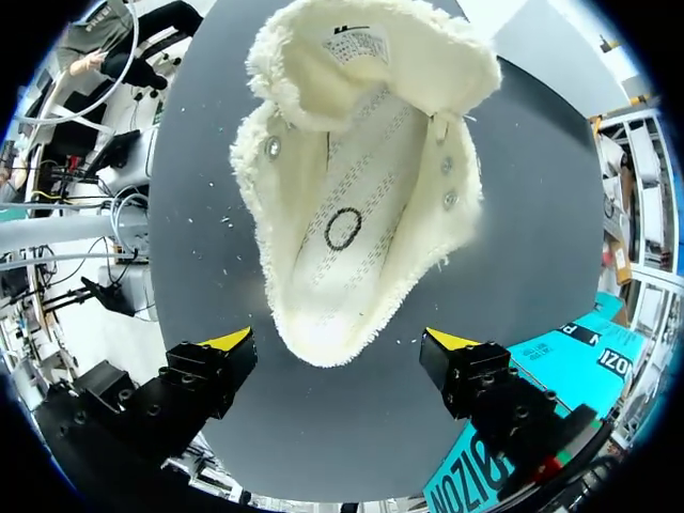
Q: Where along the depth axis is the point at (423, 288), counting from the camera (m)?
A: 0.180 metres from the camera.
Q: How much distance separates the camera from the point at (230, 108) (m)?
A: Estimated at 0.156 metres.
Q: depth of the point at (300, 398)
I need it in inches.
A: Depth: 7.6 inches.
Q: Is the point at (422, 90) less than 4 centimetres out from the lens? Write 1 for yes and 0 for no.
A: 0
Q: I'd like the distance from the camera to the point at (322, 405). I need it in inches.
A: Its depth is about 7.7 inches.
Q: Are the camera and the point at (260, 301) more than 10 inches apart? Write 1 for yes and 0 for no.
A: 0
